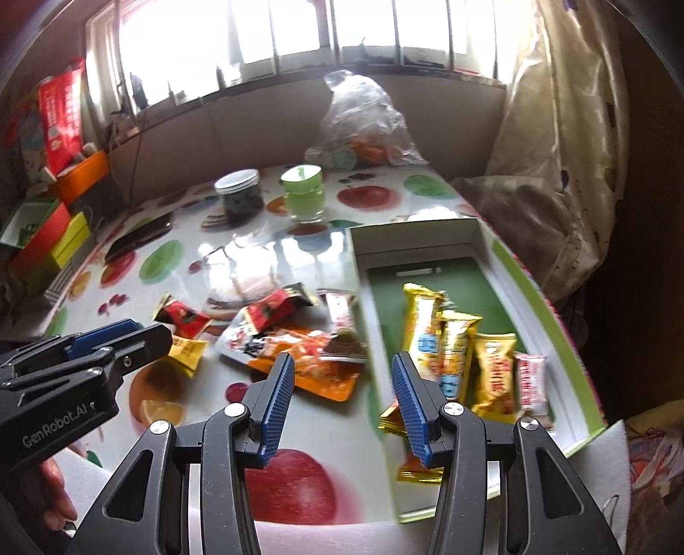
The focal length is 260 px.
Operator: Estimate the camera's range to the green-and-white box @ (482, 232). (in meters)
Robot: About 0.248 m
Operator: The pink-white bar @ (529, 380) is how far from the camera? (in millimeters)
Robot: About 140 mm
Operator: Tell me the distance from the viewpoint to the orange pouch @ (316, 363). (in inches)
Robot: About 7.3 in
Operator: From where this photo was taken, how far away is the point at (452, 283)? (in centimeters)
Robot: About 23.5 cm
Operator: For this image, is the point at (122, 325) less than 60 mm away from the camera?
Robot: No
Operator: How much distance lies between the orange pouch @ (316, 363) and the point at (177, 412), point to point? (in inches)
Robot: About 5.0 in
